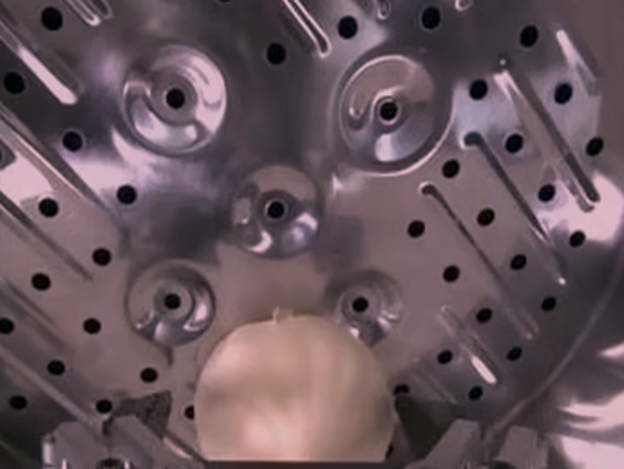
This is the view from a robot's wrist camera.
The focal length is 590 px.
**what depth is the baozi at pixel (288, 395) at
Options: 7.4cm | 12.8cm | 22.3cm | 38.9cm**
22.3cm

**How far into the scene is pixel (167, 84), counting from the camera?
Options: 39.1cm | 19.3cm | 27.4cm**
19.3cm

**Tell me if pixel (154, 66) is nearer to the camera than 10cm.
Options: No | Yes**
No

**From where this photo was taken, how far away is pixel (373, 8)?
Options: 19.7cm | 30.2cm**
19.7cm

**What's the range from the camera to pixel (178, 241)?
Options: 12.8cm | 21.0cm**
21.0cm

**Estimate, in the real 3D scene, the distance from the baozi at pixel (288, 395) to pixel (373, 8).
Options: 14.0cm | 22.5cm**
14.0cm

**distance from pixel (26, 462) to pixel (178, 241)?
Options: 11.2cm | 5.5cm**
11.2cm

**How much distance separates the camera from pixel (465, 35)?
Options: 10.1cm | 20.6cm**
20.6cm

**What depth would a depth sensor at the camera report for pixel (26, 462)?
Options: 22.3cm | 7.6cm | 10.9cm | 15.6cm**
22.3cm

